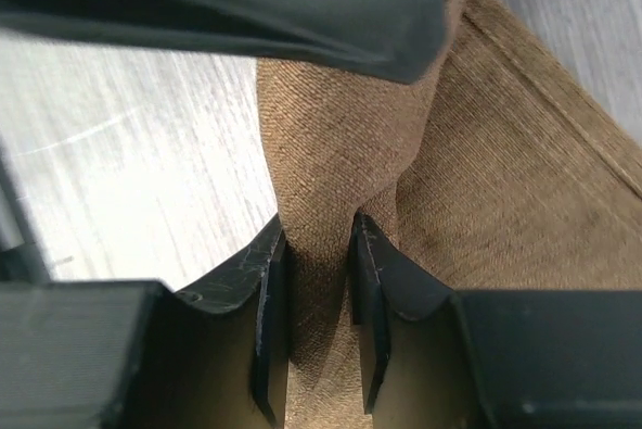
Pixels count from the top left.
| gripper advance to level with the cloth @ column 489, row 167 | 1.1 cm |
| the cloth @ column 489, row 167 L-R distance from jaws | 5.5 cm to the right |
